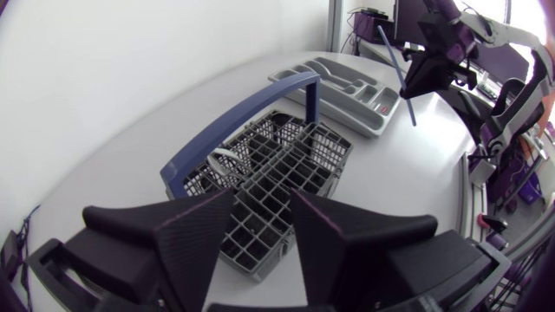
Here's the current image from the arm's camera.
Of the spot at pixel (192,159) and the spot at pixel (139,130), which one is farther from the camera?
The spot at pixel (139,130)
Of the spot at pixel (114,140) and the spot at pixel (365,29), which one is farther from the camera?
The spot at pixel (365,29)
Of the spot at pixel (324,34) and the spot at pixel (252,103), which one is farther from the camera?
The spot at pixel (324,34)
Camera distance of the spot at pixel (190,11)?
Approx. 51.8 cm
